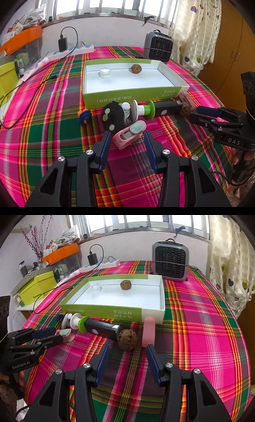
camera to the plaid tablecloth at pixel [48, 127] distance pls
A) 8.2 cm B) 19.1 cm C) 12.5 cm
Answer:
C
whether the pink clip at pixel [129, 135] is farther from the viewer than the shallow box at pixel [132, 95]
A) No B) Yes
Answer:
A
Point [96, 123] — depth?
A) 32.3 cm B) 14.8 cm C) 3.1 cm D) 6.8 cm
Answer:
B
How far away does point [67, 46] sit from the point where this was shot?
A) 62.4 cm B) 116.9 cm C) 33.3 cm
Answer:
C
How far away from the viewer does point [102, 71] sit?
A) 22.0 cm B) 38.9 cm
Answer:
A
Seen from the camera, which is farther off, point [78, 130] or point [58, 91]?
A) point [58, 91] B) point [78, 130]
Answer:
A
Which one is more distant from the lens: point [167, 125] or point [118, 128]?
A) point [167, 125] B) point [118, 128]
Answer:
A
